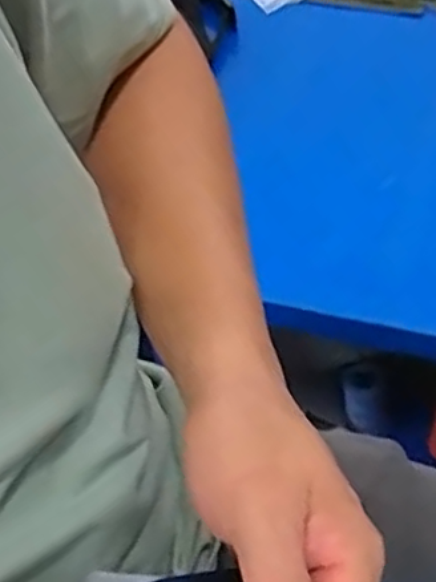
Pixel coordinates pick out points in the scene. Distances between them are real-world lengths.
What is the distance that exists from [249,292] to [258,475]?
0.105 meters

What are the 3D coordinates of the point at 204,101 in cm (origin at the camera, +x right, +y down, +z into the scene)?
(-0.7, -9.6, 40.5)

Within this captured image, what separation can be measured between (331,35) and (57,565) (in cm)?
80.4

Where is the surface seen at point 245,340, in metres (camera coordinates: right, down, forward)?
(0.011, 0.020, 0.310)

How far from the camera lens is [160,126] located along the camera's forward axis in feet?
1.272

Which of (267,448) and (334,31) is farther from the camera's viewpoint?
(334,31)

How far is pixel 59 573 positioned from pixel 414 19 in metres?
0.815

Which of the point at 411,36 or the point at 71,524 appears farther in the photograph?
the point at 411,36

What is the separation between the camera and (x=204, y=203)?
0.362 m

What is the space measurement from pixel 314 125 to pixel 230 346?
65.7 centimetres

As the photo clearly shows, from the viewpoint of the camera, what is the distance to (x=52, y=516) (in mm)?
324

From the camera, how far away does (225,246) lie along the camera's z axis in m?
0.348

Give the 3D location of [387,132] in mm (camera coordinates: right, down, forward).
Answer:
(189, -176, 872)

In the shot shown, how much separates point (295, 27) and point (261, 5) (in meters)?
0.054

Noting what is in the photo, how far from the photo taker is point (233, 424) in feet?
0.877

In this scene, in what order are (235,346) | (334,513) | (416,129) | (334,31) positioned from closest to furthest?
(334,513) → (235,346) → (416,129) → (334,31)

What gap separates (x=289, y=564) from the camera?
0.237 meters

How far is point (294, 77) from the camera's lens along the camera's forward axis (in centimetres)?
95.8

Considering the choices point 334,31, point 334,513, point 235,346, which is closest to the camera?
point 334,513

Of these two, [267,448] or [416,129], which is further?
[416,129]

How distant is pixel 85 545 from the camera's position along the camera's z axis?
315mm

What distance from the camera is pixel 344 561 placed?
0.248 metres

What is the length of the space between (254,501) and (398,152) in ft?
2.188
